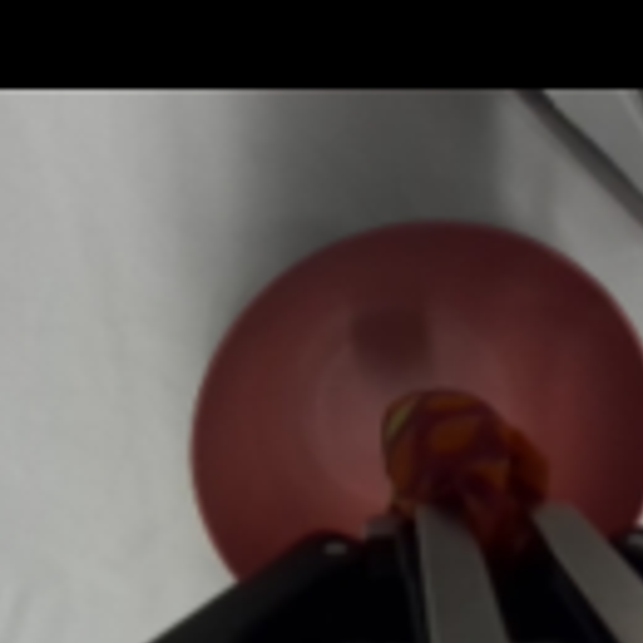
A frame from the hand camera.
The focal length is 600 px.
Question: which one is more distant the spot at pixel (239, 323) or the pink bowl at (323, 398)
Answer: pink bowl at (323, 398)

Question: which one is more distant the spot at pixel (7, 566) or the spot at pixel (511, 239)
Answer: spot at pixel (7, 566)

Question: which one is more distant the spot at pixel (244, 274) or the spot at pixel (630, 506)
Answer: spot at pixel (244, 274)

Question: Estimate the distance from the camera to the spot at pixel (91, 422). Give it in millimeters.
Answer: 278

